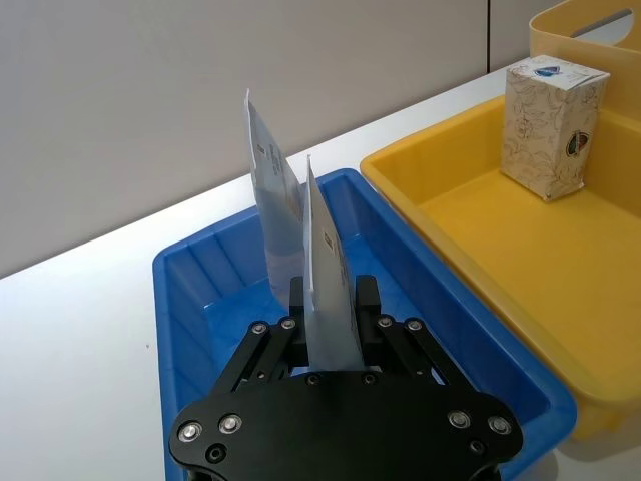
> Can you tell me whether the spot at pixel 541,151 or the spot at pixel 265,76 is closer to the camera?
The spot at pixel 541,151
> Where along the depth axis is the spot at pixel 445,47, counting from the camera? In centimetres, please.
About 51cm
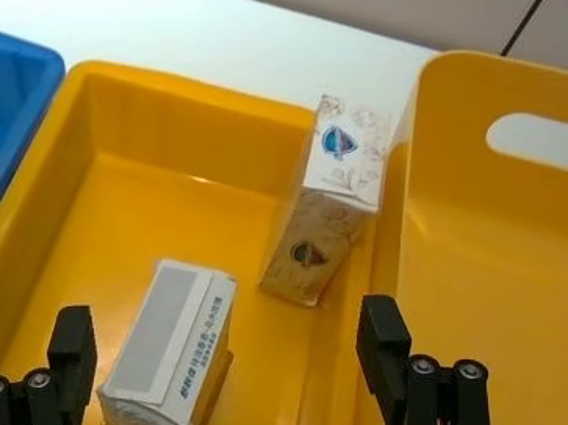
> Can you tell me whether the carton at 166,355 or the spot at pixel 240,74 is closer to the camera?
The carton at 166,355
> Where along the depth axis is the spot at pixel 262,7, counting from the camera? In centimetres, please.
About 50cm
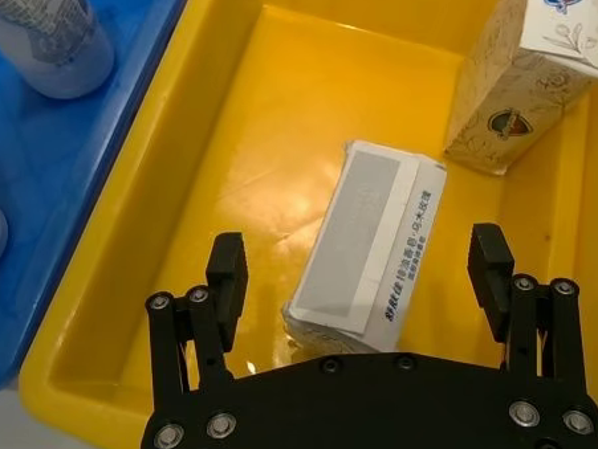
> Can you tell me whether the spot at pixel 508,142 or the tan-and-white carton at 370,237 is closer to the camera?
The tan-and-white carton at 370,237
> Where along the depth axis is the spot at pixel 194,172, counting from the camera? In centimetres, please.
About 26cm
